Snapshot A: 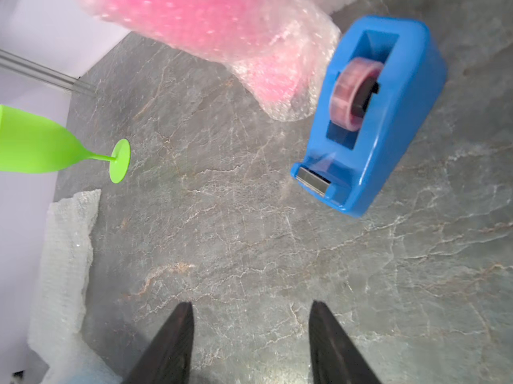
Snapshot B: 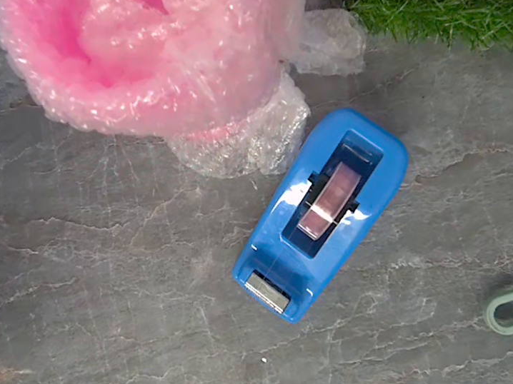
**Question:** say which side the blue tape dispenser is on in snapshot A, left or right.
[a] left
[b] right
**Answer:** b

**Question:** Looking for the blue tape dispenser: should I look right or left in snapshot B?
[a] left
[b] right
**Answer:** b

